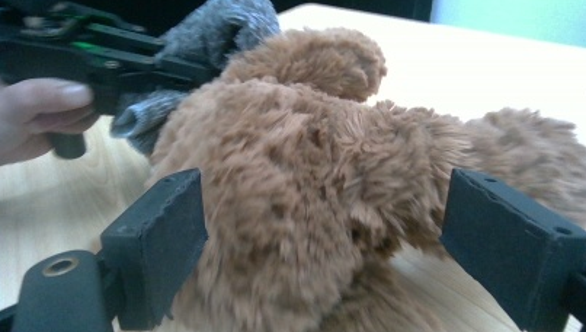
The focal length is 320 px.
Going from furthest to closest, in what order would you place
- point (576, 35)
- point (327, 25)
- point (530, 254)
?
point (576, 35)
point (327, 25)
point (530, 254)

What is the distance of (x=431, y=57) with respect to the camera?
40.6cm

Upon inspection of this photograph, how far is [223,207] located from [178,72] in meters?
0.131

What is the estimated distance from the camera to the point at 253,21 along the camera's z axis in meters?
0.196

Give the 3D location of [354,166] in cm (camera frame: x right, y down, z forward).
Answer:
(2.4, 0.0, 12.6)

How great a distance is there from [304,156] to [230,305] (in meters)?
0.067

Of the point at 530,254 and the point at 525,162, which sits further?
the point at 525,162

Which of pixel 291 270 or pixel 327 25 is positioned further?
pixel 327 25

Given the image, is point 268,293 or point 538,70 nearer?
point 268,293

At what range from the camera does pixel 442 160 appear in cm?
13.4

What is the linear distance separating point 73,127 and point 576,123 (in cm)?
41.4

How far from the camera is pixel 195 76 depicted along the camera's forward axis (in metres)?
0.212

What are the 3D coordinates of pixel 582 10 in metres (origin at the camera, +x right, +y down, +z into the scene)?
(1.247, -0.667, 1.347)

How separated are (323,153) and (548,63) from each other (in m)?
0.370

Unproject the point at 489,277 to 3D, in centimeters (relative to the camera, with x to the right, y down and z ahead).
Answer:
(4.9, 2.8, 7.8)

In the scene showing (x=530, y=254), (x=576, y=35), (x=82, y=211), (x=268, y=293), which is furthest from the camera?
(x=576, y=35)

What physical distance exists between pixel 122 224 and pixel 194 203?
2.3cm

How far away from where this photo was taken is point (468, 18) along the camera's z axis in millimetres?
1661

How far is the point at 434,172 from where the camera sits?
0.130m

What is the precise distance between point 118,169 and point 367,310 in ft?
0.925

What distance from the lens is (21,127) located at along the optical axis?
0.685ft

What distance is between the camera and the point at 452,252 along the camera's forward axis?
0.092 metres

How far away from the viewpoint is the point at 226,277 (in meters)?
0.127
